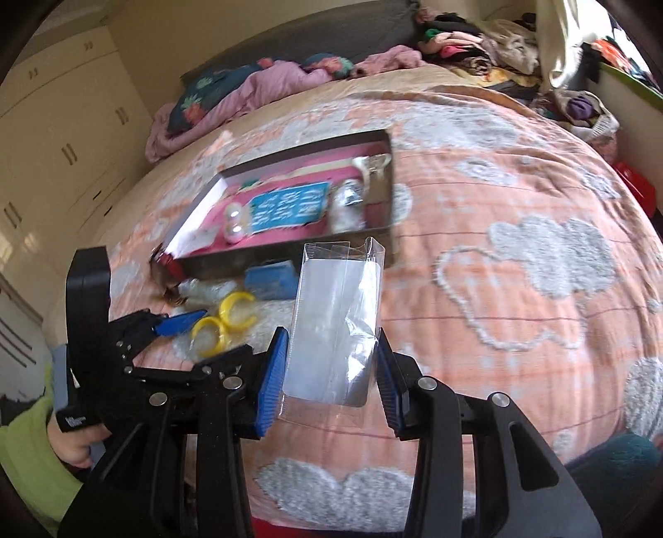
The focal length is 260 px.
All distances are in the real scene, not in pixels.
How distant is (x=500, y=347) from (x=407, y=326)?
2.66 inches

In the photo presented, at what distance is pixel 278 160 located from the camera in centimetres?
37.9

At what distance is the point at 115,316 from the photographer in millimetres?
298

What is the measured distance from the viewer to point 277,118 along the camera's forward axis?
81.7 cm

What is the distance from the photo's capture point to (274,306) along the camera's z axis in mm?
220

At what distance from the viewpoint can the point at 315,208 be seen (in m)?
0.284

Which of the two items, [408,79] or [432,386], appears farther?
[408,79]

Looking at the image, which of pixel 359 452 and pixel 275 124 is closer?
pixel 359 452

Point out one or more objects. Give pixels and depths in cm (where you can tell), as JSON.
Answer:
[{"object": "empty clear plastic bag", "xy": [335, 323]}, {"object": "orange patterned bedspread", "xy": [517, 265], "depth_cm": 16.1}, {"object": "purple blanket", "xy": [248, 91], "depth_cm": 119.0}]

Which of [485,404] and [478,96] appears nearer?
[485,404]

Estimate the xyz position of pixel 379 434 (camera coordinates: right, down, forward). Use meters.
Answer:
(0.030, 0.098, 0.129)

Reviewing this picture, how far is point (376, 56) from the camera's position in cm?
106.3

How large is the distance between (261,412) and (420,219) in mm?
208

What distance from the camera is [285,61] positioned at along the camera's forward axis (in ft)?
4.676

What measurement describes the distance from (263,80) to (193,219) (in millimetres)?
1322

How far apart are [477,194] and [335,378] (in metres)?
0.226

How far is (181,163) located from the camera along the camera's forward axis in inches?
35.34

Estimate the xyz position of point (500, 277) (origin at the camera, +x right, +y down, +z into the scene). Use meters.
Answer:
(0.129, 0.005, 0.160)
